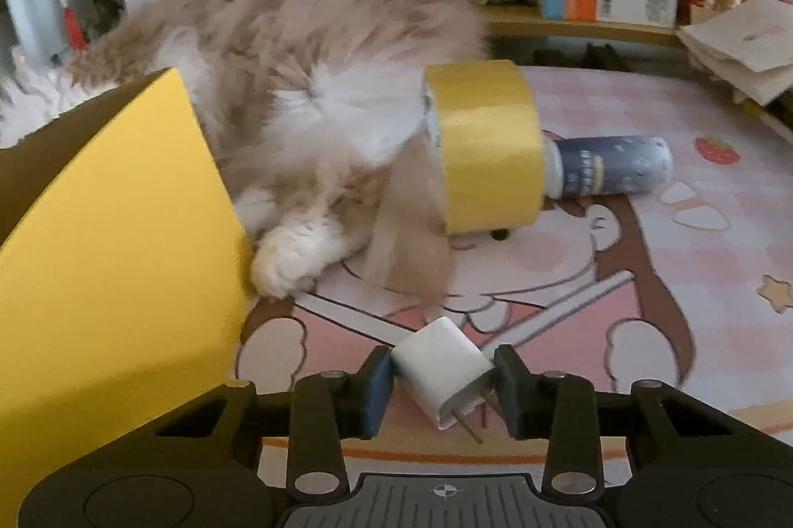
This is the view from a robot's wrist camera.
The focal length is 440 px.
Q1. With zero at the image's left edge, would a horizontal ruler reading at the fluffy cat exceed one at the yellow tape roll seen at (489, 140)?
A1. No

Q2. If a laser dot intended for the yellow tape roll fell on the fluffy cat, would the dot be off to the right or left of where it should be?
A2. Left

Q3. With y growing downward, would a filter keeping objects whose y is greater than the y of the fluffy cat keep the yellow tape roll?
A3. Yes

